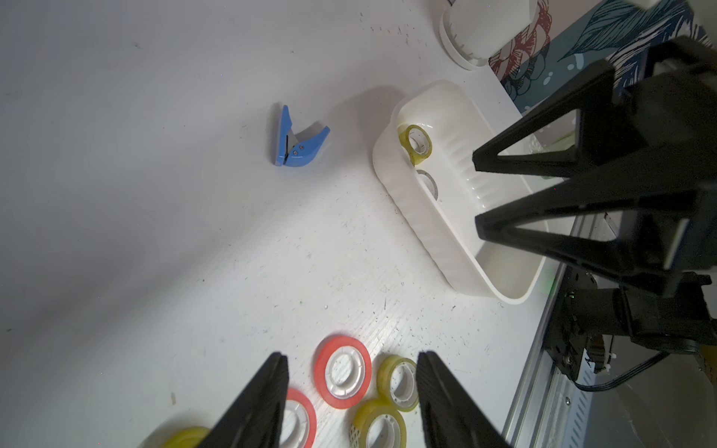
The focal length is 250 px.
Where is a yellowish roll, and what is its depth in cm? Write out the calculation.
Pixel: (376, 413)
Edge pixels: (352, 423), (404, 423)
Size in pixels = 404 - 352 = 52 px
True size ≈ 4.9 cm
Depth = focal length · true size / size in pixels = 250 · 4.9 / 52 = 23.6 cm
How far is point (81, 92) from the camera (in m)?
0.200
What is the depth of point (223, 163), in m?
0.234
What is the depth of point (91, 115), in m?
0.199
